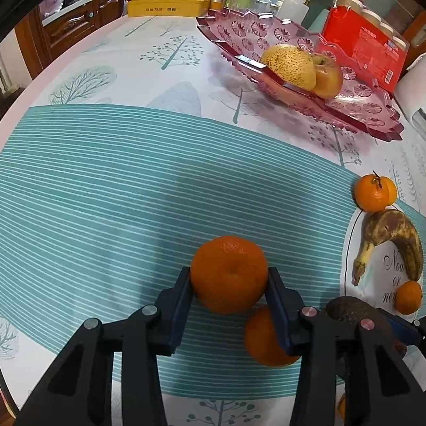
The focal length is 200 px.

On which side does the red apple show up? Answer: right
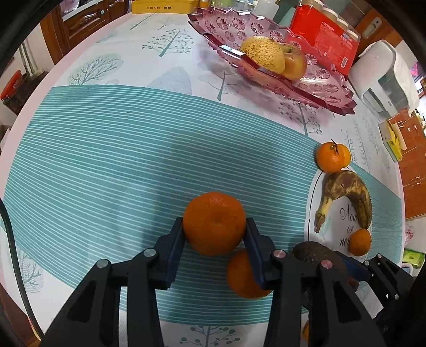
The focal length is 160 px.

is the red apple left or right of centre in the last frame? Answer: right
